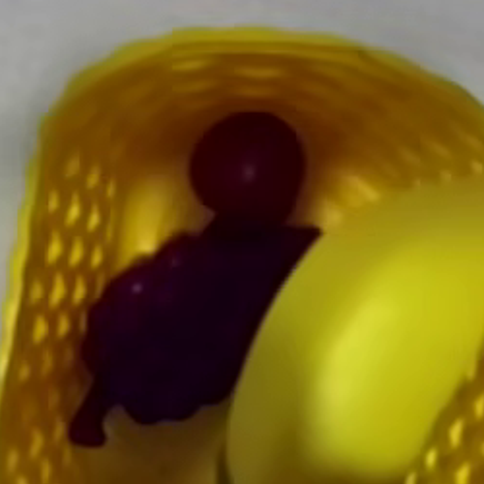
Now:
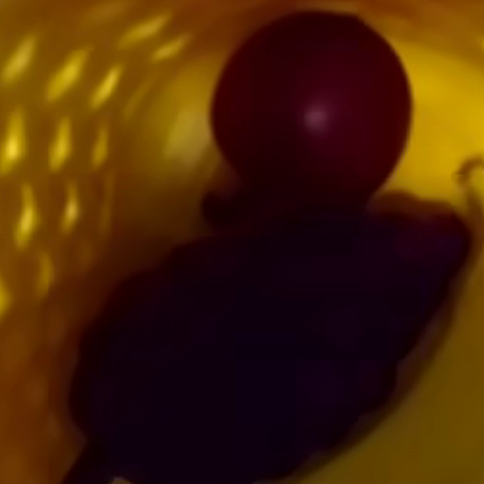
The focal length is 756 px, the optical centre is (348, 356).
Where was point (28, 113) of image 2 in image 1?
[84, 151]
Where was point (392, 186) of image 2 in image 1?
[292, 220]
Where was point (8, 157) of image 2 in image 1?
[72, 173]
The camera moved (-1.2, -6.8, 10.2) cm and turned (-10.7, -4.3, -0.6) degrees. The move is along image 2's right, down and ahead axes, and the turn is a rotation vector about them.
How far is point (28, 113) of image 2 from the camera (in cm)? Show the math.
In image 1: (84, 151)
Lens distortion: too large to triangulate
Depth by eye ≈ 12.2 cm
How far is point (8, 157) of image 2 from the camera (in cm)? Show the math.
In image 1: (72, 173)
Lens distortion: too large to triangulate
Depth by eye ≈ 12.2 cm
